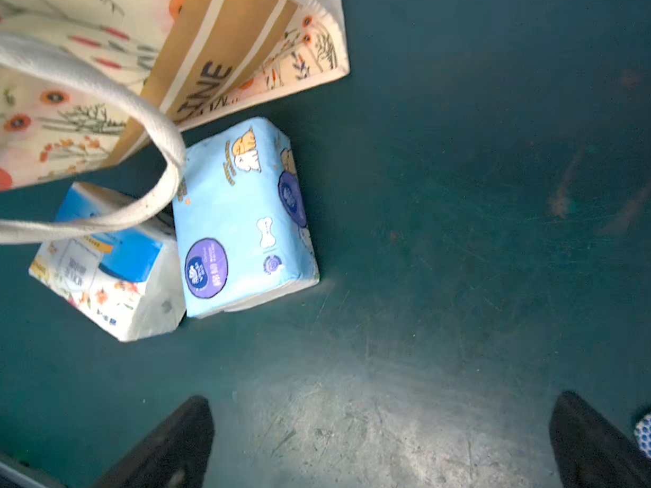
To stack the tissue pack at (x=113, y=272) on top of the soft pale-blue pack at (x=237, y=206), which way across the picture must the tissue pack at (x=113, y=272) be moved, left or right? Answer: right
From the camera's view, which side of the soft pale-blue pack at (x=237, y=206) faces away from the tissue pack at (x=113, y=272), right or left, so a sideways reach there won't hit the tissue pack at (x=113, y=272)? Answer: right
Suppose the canvas bag at (x=194, y=10) gets flicked horizontally so it leaves the picture as soon as possible. Does it go left or right? Answer: left
